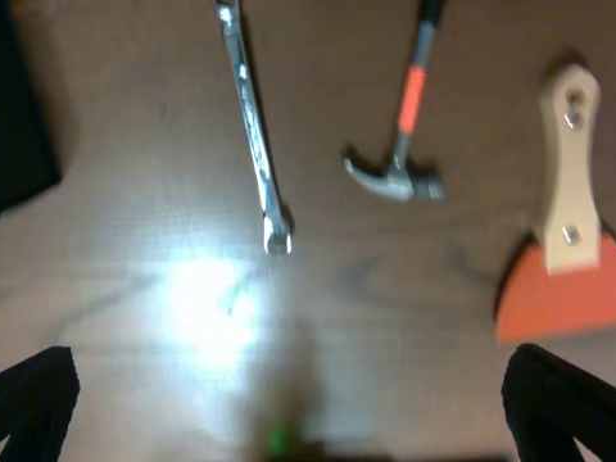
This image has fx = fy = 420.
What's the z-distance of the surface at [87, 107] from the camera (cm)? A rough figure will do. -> About 25 cm.
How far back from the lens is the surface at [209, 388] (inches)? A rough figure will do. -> About 13 in.
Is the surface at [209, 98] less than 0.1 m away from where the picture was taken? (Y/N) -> N.
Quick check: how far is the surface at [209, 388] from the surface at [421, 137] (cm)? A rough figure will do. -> About 25 cm.
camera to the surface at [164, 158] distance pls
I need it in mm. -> About 266 mm.
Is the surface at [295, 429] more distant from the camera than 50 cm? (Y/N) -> N.
